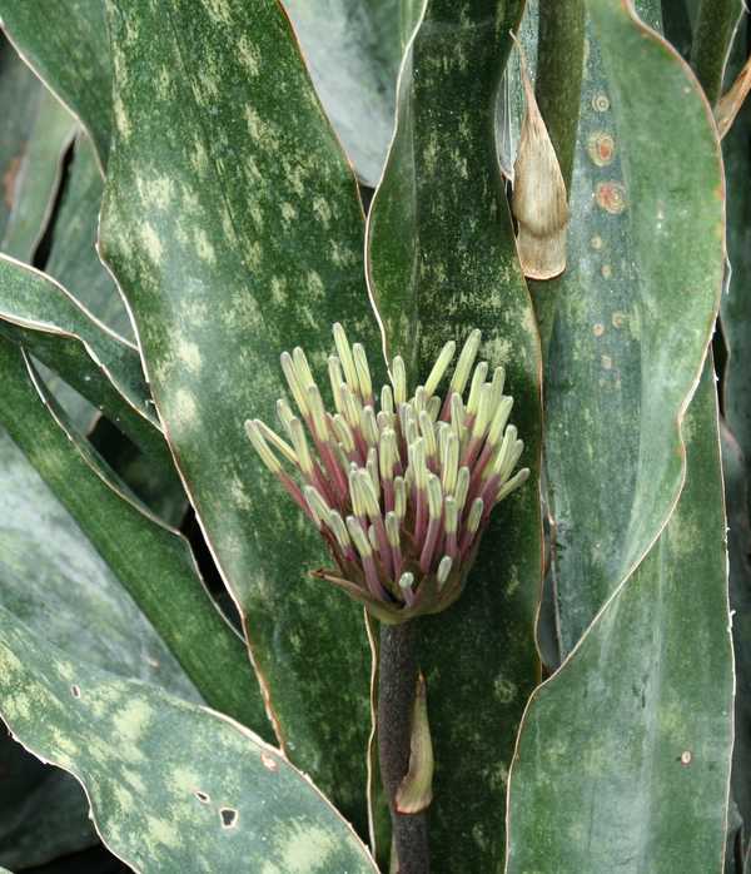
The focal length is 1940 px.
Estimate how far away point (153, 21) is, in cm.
71.8
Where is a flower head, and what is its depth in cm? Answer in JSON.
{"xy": [396, 472], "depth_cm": 64.0}
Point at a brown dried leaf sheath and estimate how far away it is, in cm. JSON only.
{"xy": [540, 197], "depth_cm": 66.0}
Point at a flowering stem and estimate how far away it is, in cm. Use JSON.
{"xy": [401, 739], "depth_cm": 68.8}
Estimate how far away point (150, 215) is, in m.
0.744
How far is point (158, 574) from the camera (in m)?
0.800
